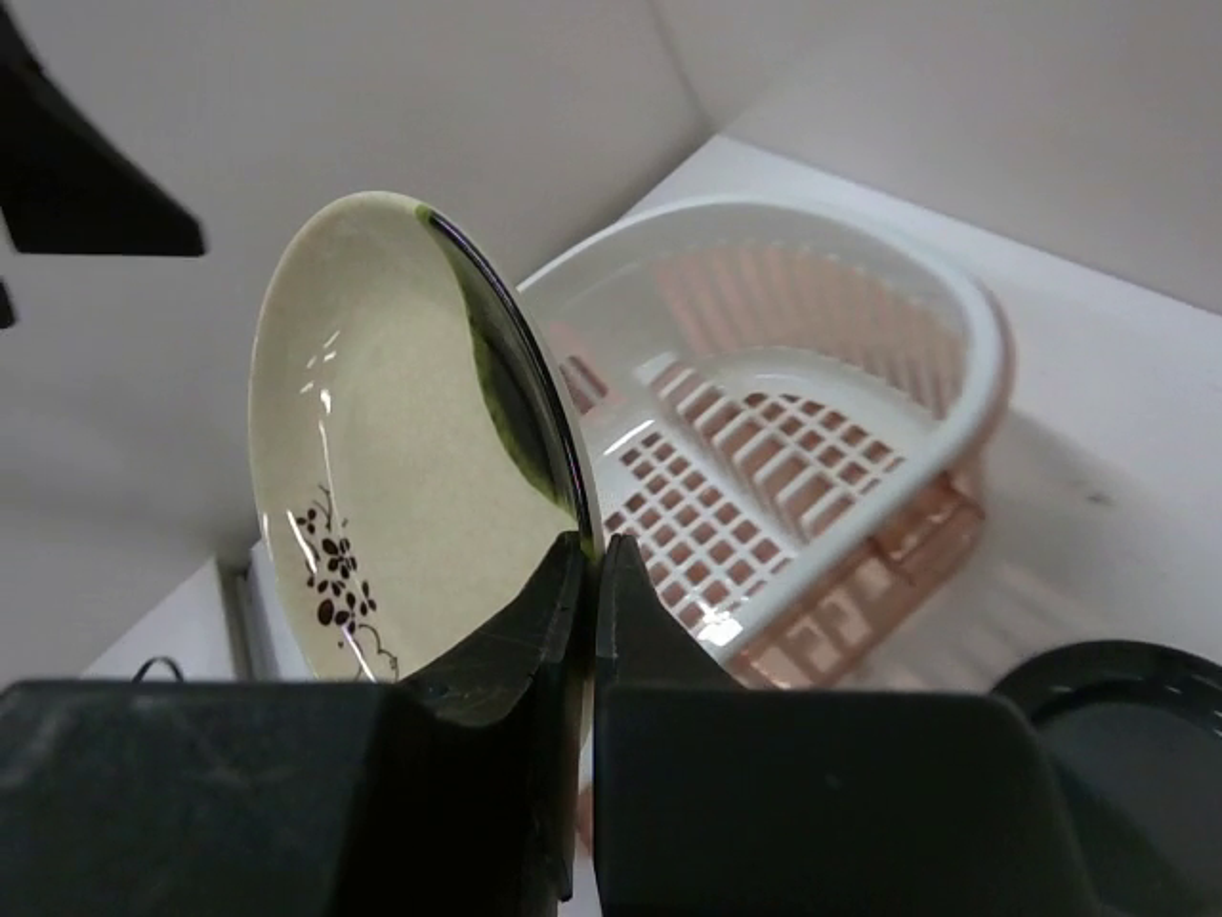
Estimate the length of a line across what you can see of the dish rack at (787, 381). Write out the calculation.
Actual size ≈ 28.9 cm
Edges: (722, 198), (882, 638)
Size in the image = √((882 − 722)² + (638 − 198)²) = 468 px
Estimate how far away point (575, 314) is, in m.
0.556
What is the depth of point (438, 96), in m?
0.703
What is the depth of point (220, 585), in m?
0.791
